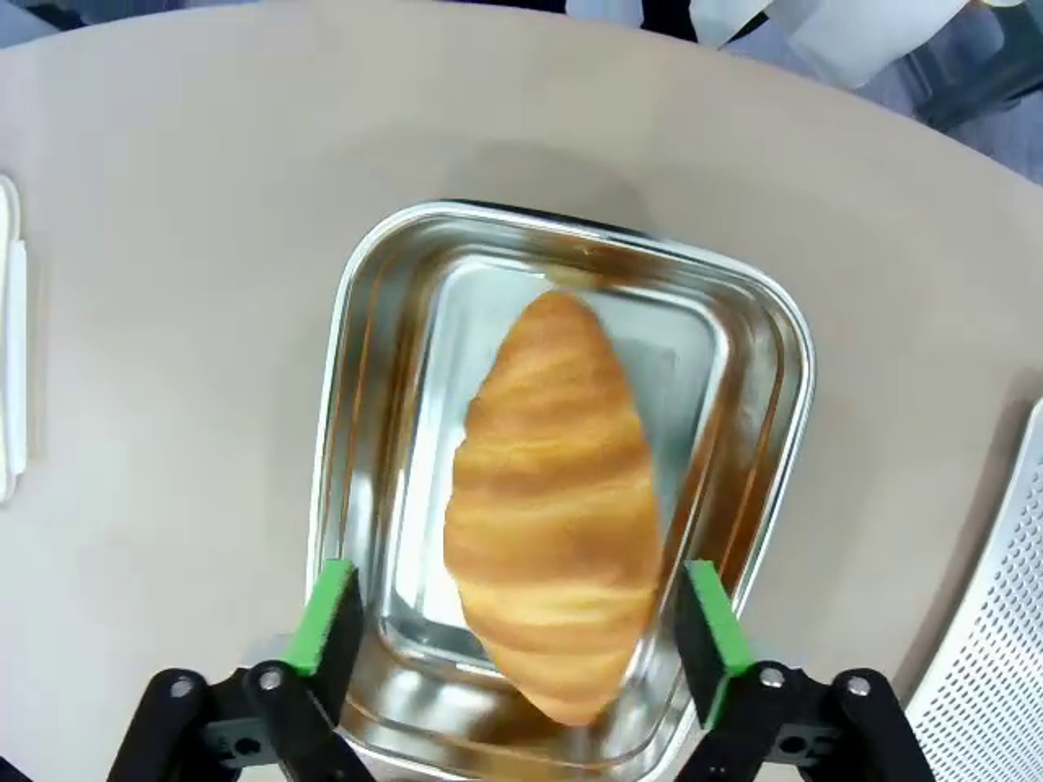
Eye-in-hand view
what depth is the golden croissant at
a) 164 mm b) 97 mm
a)

will need to grip the golden croissant, how wide is it
a) 30 mm b) 144 mm c) 66 mm
c)

